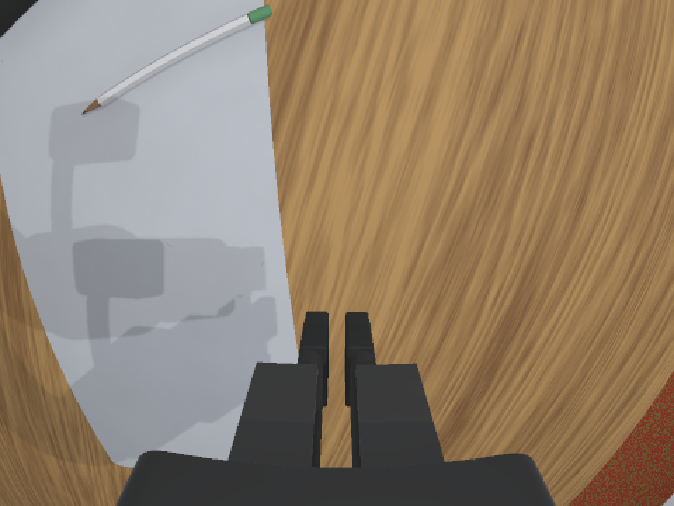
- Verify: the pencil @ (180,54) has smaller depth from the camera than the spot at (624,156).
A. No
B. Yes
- B.
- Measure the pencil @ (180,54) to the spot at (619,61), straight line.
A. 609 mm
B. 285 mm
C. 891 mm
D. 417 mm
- B.
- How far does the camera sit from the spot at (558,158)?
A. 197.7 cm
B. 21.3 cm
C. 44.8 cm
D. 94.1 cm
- B.
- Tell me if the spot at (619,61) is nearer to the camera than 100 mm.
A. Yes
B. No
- B.
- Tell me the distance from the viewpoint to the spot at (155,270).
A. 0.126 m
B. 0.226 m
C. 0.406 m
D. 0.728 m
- B.
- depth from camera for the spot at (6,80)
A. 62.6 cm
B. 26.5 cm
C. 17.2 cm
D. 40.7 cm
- C.
